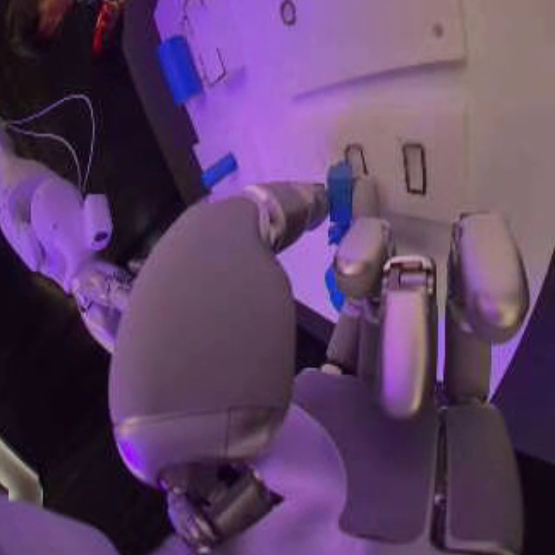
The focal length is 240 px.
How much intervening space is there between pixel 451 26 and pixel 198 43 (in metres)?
0.20

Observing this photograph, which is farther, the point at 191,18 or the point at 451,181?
the point at 191,18

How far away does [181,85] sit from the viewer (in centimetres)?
20.2

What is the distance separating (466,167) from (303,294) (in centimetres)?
26.1

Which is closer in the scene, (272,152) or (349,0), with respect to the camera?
(349,0)

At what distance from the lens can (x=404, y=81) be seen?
0.08 m

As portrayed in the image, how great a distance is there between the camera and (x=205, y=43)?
149 millimetres

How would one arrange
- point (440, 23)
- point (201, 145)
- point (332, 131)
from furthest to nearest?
point (201, 145)
point (332, 131)
point (440, 23)

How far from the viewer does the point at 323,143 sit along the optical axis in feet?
0.46

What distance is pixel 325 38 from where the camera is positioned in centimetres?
9.3

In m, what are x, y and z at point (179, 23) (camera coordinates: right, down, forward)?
(-0.119, -0.213, 0.180)

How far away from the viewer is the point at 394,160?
107 millimetres

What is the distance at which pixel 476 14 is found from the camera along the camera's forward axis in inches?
1.63

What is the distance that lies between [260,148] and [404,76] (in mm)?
141

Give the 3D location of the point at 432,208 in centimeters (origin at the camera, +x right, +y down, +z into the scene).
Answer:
(8.3, -2.8, 10.5)

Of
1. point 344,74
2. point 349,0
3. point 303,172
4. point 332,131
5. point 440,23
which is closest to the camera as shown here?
point 440,23

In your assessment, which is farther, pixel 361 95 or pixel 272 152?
pixel 272 152

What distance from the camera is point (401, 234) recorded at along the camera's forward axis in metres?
0.14

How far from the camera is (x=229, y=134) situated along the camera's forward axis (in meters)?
0.23

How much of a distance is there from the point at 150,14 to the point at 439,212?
0.41 metres

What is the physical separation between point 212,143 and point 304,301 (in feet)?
0.71

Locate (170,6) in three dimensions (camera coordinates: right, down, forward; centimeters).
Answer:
(-13.7, -23.8, 17.7)

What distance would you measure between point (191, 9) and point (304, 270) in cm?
25.0
